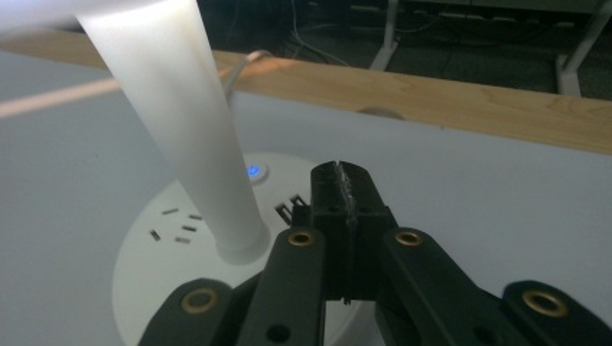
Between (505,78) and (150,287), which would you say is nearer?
(150,287)

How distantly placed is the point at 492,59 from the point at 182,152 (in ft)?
6.13

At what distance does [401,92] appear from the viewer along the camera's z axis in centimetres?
30.0

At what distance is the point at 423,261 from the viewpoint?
62mm

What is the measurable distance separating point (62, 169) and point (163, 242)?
14.2cm

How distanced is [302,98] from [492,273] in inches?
8.48

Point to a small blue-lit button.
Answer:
(253, 172)

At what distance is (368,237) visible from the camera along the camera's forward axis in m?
0.08

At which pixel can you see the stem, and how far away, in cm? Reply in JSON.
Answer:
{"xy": [179, 121], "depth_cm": 7.8}

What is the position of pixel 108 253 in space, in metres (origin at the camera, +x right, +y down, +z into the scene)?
(-0.111, 0.045, 0.176)

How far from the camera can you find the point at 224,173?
0.10 meters

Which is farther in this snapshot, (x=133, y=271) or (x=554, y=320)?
(x=133, y=271)

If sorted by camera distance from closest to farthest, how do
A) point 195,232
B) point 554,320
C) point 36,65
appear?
1. point 554,320
2. point 195,232
3. point 36,65

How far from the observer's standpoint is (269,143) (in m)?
0.23

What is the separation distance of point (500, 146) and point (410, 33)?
6.038 feet

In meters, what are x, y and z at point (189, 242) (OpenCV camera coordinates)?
(-0.052, 0.032, 0.142)

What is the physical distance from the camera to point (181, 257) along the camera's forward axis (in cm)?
13.8

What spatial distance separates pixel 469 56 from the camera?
1609mm

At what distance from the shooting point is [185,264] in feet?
0.44
